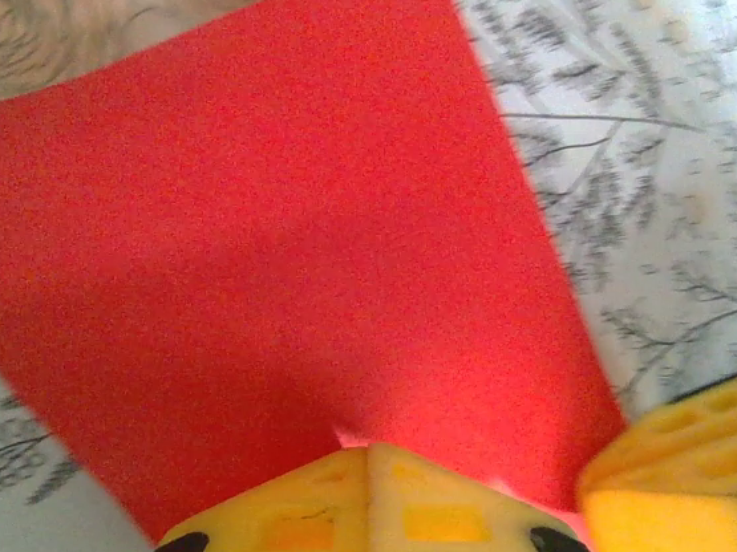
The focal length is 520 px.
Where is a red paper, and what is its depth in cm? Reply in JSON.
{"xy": [238, 244], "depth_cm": 9.4}
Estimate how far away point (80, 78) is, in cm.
8.5
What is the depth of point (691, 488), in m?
0.095
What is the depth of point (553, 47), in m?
0.133
